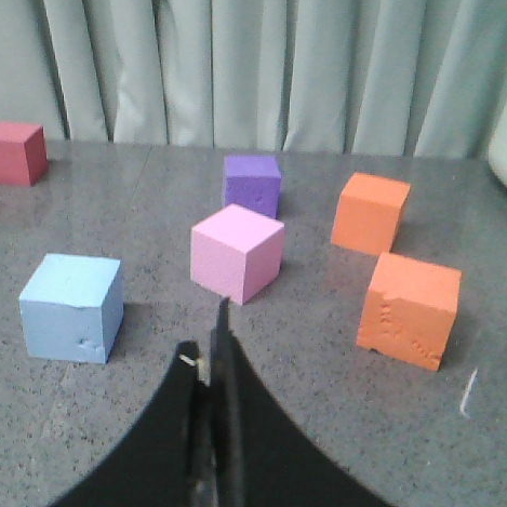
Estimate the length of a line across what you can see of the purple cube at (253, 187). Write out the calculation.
Actual size ≈ 6.0 cm
Opposite edges: (224, 187), (279, 187)
Apparent size = 279 − 224 = 55 px
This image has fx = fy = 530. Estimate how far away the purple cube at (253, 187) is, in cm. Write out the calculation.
Distance = focal length × actual size / apparent size = 530 × 6.0 / 55 = 57.8 cm
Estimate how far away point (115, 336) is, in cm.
43.5
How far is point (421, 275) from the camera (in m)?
0.419
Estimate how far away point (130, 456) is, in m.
0.072
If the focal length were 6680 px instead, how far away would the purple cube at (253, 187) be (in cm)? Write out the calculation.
Distance = focal length × actual size / apparent size = 6680 × 6.0 / 55 = 728.7 cm
